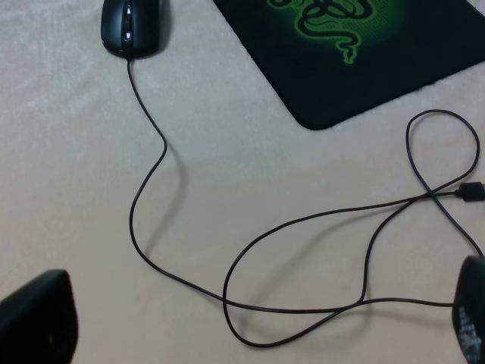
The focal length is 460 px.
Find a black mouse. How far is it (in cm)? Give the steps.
Position in the image: (130, 22)
Edge pixels: (101, 29), (159, 29)
Size in pixels = 159 - 101 = 58 px
True size ≈ 5.7 cm
Distance from the camera = focal length × true size / size in pixels = 460 × 5.7 / 58 = 45.2 cm
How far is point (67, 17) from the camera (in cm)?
49.7
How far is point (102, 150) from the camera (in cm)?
40.7
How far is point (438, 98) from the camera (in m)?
0.44
